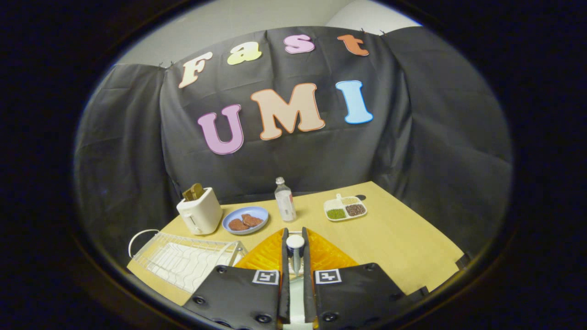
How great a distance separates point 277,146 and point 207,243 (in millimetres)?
634

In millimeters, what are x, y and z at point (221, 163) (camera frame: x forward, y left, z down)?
(829, 452, -50)

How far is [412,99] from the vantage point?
0.655m

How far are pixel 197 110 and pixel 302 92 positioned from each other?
0.662 meters

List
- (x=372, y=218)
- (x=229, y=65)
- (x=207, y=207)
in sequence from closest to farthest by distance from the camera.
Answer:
(x=372, y=218)
(x=207, y=207)
(x=229, y=65)

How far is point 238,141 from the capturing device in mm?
796

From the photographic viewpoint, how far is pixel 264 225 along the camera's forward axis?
1.837ft

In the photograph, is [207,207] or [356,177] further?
[356,177]

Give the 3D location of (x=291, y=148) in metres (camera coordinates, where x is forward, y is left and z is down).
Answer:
(0.807, 0.023, -0.139)

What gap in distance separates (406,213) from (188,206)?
820 millimetres

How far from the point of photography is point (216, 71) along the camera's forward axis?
660 mm

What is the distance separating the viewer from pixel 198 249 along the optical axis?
40.8cm

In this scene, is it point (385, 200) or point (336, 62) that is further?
point (336, 62)

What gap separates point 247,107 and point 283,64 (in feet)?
1.236

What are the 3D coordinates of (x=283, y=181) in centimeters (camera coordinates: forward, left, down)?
(52.4, 4.4, 4.5)

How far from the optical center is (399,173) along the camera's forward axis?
0.802m

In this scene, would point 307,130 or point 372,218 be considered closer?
point 372,218

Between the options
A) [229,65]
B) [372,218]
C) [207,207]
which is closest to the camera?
[372,218]

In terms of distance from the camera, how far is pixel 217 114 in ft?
2.450

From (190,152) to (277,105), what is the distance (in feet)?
2.153

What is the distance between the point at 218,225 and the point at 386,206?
0.730 meters

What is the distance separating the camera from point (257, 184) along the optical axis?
2.847 ft

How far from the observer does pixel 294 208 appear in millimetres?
549
